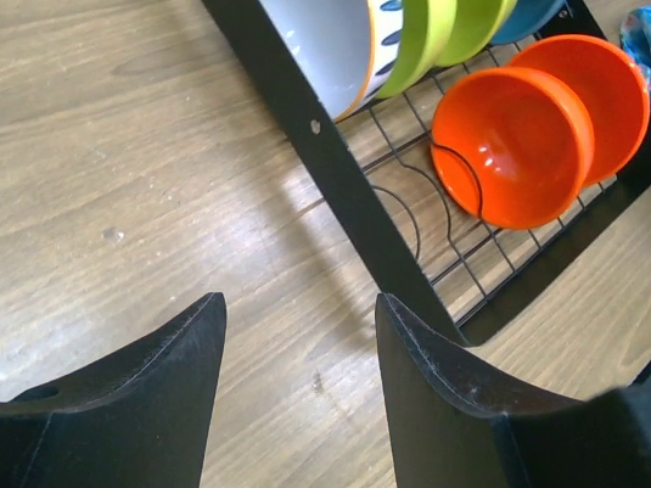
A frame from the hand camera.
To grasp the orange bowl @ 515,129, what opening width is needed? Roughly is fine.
The orange bowl @ 515,129 measures 11cm across.
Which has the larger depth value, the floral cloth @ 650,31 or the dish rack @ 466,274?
Comparing how far the floral cloth @ 650,31 and the dish rack @ 466,274 are from the camera, the farther is the floral cloth.
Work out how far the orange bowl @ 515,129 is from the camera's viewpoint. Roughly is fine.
The orange bowl @ 515,129 appears at a camera distance of 33cm.
